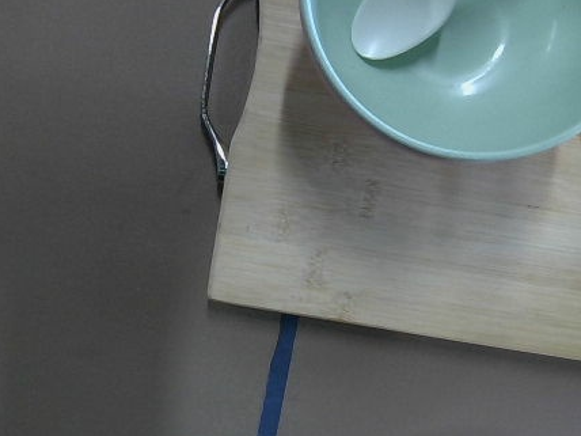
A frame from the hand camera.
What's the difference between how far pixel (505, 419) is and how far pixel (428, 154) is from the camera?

Roughly 0.084 m.

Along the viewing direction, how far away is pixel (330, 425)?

Roughly 0.319 m.

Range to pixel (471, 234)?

Roughly 0.309 m.

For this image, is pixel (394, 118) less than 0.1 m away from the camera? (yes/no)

No.

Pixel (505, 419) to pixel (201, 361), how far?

Roughly 0.160 m.

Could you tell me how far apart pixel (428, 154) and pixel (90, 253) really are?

Roughly 0.176 m.

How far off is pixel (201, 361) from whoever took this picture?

Roughly 0.317 m.

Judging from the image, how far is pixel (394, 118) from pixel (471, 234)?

Roughly 0.086 m.

